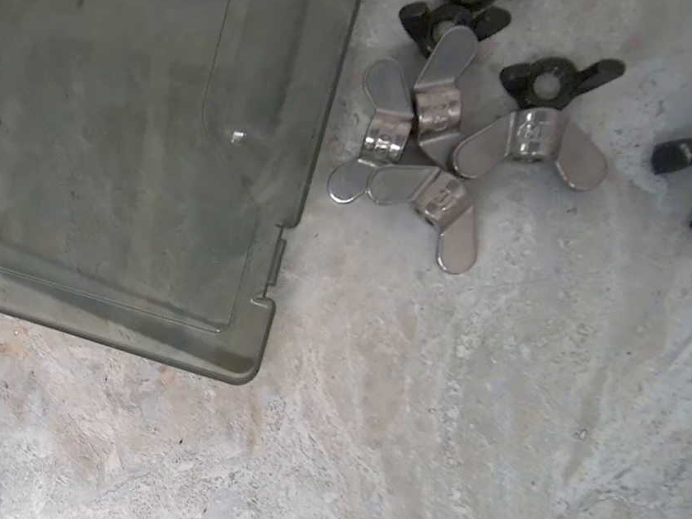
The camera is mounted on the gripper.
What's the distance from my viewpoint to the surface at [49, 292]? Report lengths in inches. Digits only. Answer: 10.3
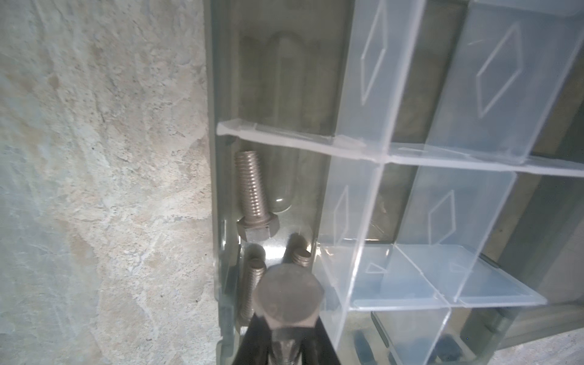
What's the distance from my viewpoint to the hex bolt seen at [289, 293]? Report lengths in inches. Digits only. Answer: 3.1
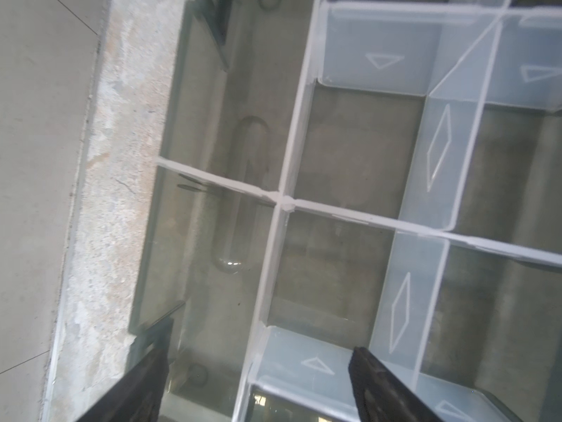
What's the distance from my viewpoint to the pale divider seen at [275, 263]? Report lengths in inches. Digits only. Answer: 6.1
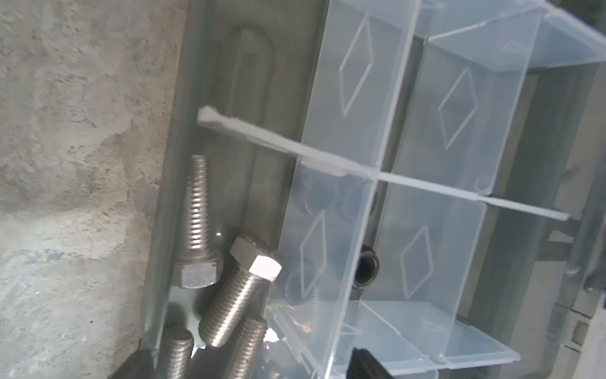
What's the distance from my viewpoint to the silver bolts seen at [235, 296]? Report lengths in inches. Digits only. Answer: 5.5
